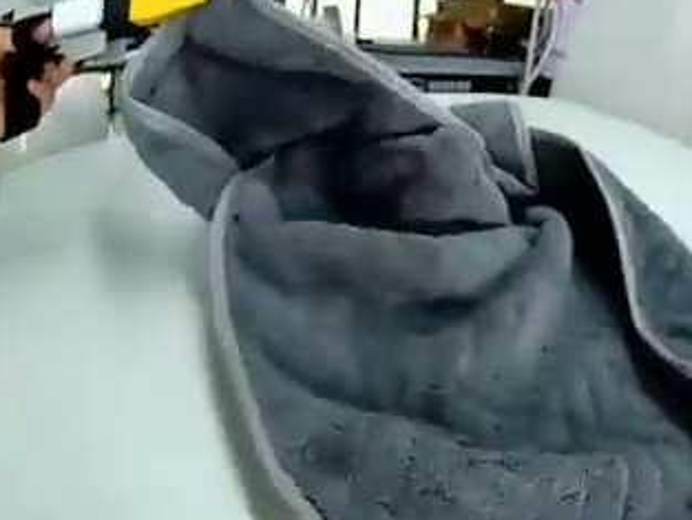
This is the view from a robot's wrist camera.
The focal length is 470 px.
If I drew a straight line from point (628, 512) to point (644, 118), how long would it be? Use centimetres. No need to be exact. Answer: 271 centimetres or so.
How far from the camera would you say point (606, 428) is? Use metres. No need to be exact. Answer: That's 0.15 metres.
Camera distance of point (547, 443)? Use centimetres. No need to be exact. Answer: Around 15 centimetres.
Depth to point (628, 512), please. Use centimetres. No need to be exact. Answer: It's 11 centimetres away.
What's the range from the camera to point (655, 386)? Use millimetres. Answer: Somewhere near 163 millimetres.
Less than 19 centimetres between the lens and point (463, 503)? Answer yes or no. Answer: yes
